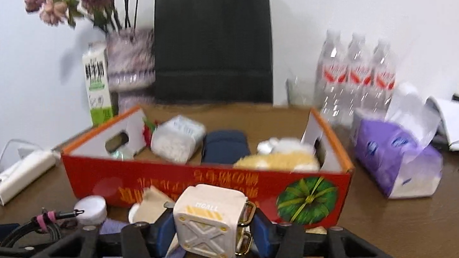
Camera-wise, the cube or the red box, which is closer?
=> the cube
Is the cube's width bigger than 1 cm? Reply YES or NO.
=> YES
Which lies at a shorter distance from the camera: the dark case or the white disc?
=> the white disc
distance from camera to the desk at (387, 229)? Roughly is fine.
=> roughly 20 cm
